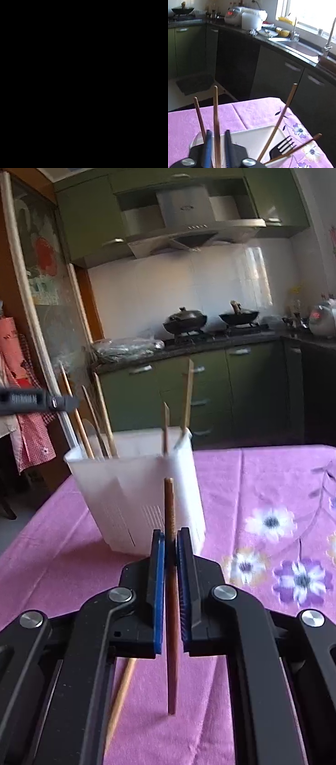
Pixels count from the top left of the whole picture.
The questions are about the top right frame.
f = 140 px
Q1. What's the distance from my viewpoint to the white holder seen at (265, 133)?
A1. about 227 millimetres

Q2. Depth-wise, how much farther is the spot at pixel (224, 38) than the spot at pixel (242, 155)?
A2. about 1329 millimetres

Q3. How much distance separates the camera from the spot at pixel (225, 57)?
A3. about 1500 millimetres

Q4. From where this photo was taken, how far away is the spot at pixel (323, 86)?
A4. about 806 millimetres

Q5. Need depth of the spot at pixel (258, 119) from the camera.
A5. about 458 millimetres

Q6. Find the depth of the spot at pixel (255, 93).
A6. about 1301 millimetres

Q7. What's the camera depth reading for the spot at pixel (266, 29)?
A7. about 1367 millimetres

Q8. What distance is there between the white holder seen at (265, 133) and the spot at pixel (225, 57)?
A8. about 1357 millimetres

